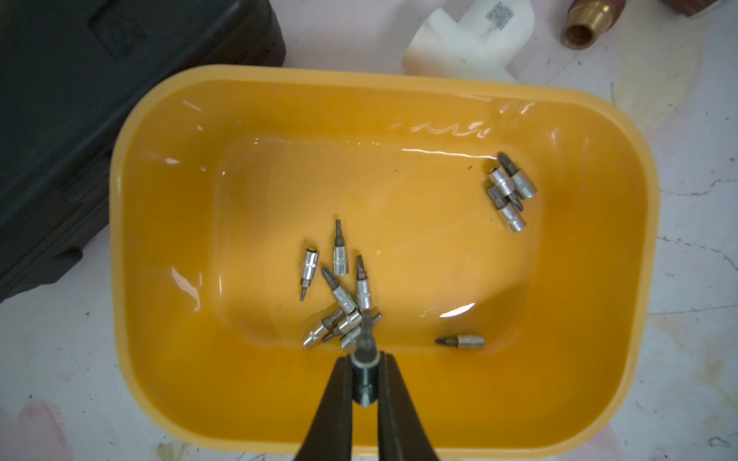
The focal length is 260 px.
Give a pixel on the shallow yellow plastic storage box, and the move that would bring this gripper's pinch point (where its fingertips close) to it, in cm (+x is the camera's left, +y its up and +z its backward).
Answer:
[399, 81], offset (-1.5, 10.7, -1.4)

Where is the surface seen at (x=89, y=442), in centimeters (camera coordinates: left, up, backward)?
(20.2, -15.0, -19.0)

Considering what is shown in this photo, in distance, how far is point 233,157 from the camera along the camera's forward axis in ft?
0.545

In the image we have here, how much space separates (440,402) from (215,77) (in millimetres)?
192

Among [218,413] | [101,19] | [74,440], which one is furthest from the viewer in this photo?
[74,440]

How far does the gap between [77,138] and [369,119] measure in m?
0.132

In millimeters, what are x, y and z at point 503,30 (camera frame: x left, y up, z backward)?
(-74, 96, -136)

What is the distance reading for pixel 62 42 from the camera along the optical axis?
0.350 ft

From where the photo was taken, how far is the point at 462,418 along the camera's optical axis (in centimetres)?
14.0

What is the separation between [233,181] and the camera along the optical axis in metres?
0.170

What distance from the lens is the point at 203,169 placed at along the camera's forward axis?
154mm

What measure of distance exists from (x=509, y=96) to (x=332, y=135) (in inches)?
3.92

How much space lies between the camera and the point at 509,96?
0.366 ft

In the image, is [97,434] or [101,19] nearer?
[101,19]

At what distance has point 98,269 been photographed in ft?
0.586

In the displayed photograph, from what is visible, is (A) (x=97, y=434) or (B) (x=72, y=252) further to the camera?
(A) (x=97, y=434)

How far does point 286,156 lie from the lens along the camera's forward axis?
0.560 feet
